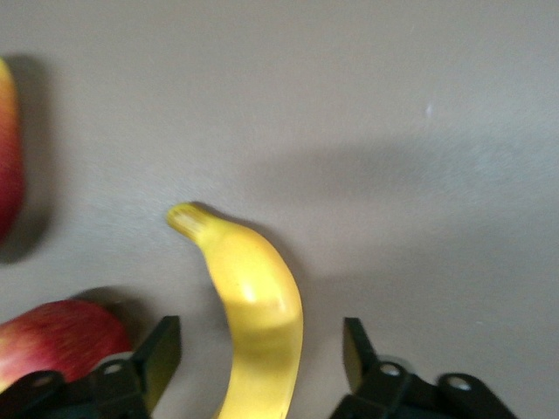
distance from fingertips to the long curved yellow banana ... 3 centimetres.
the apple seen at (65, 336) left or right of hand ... Left.
